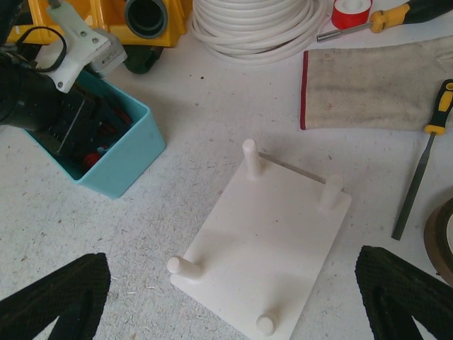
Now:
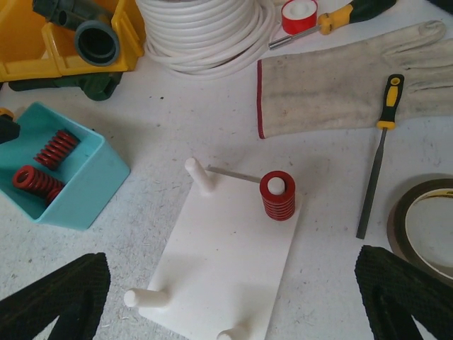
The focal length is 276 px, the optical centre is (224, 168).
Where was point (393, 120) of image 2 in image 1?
[443, 125]
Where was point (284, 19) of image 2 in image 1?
[336, 12]
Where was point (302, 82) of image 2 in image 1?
[349, 78]
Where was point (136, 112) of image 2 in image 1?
[174, 89]
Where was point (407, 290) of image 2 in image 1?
on the gripper
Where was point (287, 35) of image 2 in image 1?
[335, 29]
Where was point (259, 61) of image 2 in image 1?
[305, 52]
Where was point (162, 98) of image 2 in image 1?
[202, 77]
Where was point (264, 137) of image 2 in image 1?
[305, 128]
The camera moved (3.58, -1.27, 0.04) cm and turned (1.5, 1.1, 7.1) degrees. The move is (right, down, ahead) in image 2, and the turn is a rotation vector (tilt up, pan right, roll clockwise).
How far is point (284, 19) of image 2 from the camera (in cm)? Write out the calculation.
Same point in image 1: (336, 12)
Lens distortion: small
Without the rotation = (336, 12) rotated by (-1.5, -1.1, -7.1) degrees = (309, 10)
Disparity in x = 309 - 284 = 25 px
Pixels from centre = 309 - 224 = 85 px
Depth = (focal length · move right - pixels from centre · move ahead) / disparity = (276 · 3.58 - 85 · 0.04) / 25 = (988.08 - 3.4) / 25 = 984.68 / 25 = 39.4 cm
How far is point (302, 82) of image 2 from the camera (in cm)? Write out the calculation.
Same point in image 1: (349, 78)
Lens distortion: small
Without the rotation = (349, 78) rotated by (-1.5, -1.1, -7.1) degrees = (330, 72)
Disparity in x = 330 - 302 = 28 px
Pixels from centre = 330 - 224 = 106 px
Depth = (focal length · move right - pixels from centre · move ahead) / disparity = (276 · 3.58 - 106 · 0.04) / 28 = (988.08 - 4.24) / 28 = 983.84 / 28 = 35.1 cm
